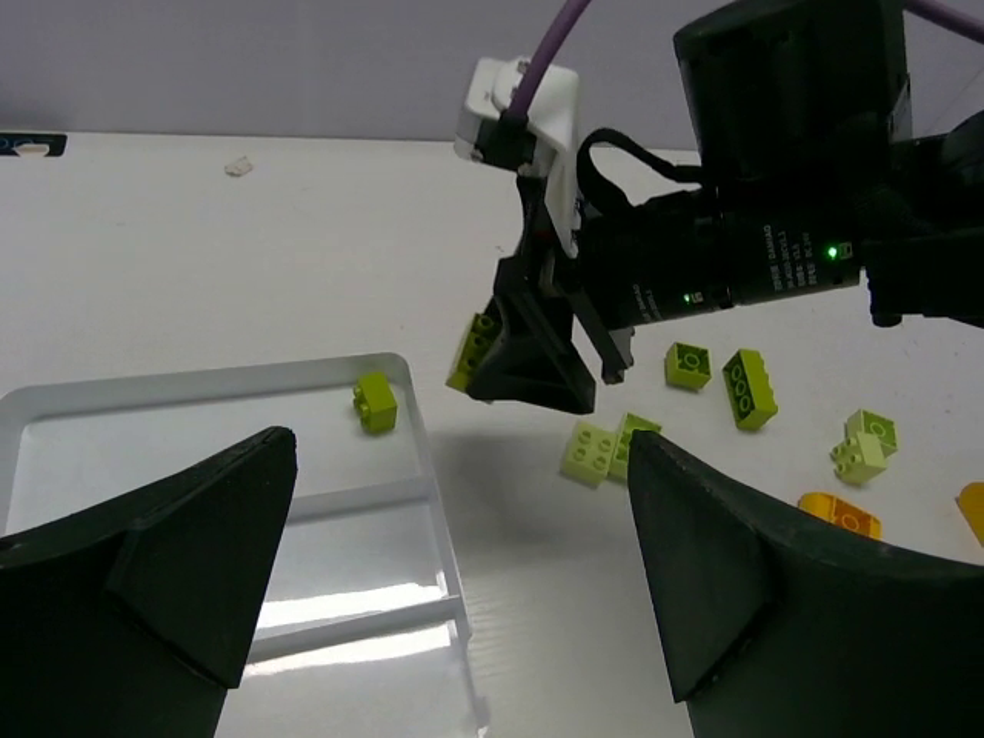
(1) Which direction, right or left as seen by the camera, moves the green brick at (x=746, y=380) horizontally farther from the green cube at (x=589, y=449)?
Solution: right
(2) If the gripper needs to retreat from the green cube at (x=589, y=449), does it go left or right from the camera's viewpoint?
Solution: left
